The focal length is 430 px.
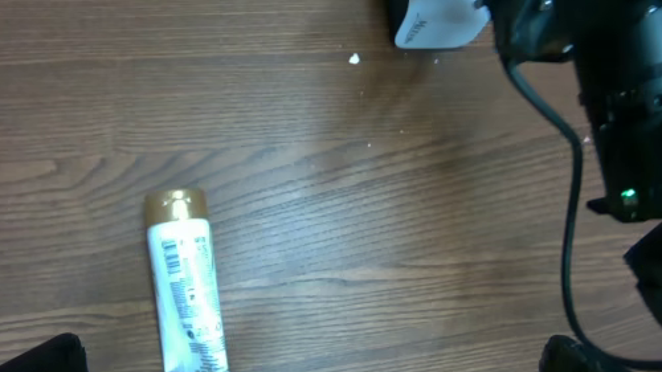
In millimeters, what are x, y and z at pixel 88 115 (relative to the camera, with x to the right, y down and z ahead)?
(-209, -60, 360)

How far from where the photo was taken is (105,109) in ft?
1.20

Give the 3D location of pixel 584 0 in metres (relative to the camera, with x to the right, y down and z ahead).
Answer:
(0.120, -0.088, 0.215)

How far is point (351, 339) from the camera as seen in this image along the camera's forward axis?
14.74 inches

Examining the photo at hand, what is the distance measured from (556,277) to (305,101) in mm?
307

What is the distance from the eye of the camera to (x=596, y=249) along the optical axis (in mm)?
459

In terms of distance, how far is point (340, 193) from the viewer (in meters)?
0.40

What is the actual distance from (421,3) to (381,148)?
0.13 meters

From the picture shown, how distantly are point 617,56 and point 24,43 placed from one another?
439 millimetres

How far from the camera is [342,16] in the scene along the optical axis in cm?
44.5

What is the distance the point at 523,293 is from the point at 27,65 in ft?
1.64

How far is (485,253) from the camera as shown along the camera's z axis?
42.6 centimetres

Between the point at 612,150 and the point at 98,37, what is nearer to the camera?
the point at 612,150

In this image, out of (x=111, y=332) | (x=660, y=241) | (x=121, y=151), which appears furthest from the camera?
(x=121, y=151)

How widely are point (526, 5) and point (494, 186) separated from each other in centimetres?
25.8

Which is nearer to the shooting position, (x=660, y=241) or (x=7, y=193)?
(x=660, y=241)

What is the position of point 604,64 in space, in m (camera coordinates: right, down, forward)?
(0.150, -0.067, 0.247)

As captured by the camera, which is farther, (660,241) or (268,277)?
(268,277)

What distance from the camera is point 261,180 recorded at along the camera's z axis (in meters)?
0.39

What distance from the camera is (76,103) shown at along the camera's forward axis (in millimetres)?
360

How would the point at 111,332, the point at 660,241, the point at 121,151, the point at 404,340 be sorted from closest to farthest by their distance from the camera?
the point at 660,241 < the point at 111,332 < the point at 121,151 < the point at 404,340

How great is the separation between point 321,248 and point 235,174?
0.10m

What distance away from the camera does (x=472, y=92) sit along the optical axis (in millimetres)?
464
